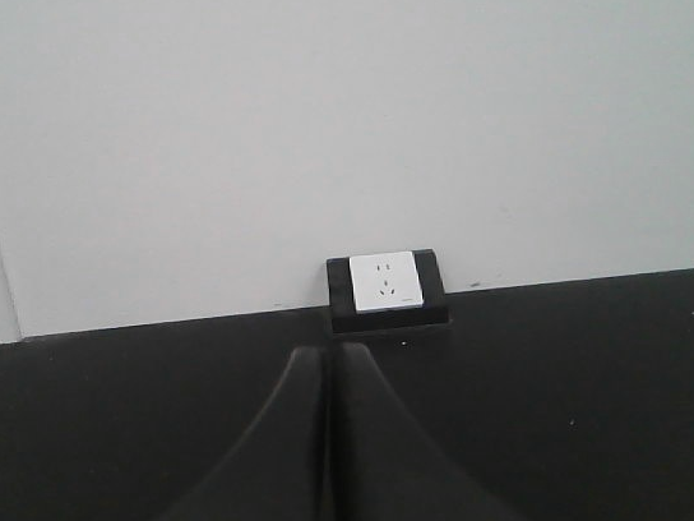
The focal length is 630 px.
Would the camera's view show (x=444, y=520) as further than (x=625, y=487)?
No

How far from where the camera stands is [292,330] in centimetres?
80.1

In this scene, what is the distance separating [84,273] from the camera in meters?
0.825

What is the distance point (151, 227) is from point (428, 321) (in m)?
0.376

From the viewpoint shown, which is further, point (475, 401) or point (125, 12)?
point (125, 12)

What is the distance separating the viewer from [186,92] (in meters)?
0.753

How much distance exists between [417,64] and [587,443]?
46.4 centimetres

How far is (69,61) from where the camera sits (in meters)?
0.728

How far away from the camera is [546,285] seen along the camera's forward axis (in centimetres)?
87.0

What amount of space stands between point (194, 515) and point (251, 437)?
0.062ft

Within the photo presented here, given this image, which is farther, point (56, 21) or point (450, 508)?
point (56, 21)

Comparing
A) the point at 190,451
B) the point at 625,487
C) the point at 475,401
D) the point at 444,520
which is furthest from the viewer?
the point at 475,401

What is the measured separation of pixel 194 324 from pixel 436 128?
41.0 centimetres

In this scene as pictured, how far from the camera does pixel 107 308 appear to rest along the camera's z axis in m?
0.845

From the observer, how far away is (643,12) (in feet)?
2.489

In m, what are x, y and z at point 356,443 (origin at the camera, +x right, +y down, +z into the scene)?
(0.001, 0.024, 0.083)

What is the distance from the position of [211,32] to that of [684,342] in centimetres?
64.1

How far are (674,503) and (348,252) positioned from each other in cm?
47.3

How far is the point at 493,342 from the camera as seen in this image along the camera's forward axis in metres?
0.731

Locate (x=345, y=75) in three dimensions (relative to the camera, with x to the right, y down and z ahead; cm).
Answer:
(-0.3, -22.7, 76.0)

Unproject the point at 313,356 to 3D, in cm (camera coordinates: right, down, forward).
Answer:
(-0.6, 1.7, 11.3)

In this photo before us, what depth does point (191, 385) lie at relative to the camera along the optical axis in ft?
2.282

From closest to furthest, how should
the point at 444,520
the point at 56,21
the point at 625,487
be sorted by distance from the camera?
the point at 444,520
the point at 625,487
the point at 56,21
